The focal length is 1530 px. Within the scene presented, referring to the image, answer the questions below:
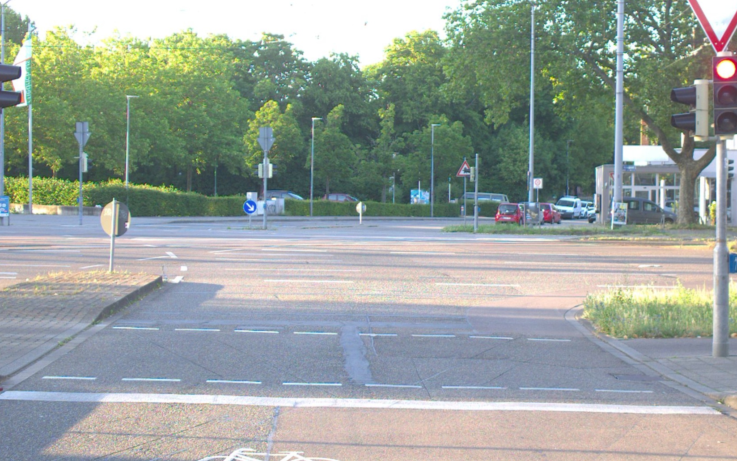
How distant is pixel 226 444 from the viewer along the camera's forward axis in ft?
31.9

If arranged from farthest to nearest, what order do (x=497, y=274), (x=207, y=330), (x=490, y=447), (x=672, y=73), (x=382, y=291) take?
(x=672, y=73)
(x=497, y=274)
(x=382, y=291)
(x=207, y=330)
(x=490, y=447)

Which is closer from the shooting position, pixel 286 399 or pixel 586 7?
pixel 286 399

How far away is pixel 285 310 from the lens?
20.2 m

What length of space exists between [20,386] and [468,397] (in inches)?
142

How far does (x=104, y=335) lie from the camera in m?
16.3

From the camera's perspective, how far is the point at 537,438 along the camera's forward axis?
33.6ft

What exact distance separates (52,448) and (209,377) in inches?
155

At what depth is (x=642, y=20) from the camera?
219 ft

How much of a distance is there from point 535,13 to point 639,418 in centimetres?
5697

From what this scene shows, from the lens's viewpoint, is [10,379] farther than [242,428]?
Yes

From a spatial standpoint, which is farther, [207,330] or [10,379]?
[207,330]

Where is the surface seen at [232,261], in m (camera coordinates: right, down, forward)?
(-2.77, 0.63, 31.29)

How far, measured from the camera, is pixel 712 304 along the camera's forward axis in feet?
73.7

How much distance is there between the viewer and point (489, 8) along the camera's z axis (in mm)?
69907

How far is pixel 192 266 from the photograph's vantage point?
2983 centimetres

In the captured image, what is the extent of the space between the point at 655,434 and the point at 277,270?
1876 cm

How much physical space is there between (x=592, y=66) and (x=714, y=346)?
200 ft

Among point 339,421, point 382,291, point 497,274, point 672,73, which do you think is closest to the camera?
point 339,421

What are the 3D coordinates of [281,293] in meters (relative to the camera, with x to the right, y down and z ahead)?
(-1.33, 0.95, 23.45)

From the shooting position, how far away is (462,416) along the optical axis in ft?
36.5

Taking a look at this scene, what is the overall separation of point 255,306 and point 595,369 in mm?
6962

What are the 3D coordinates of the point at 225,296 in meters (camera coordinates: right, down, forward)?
(-2.10, 0.96, 22.42)
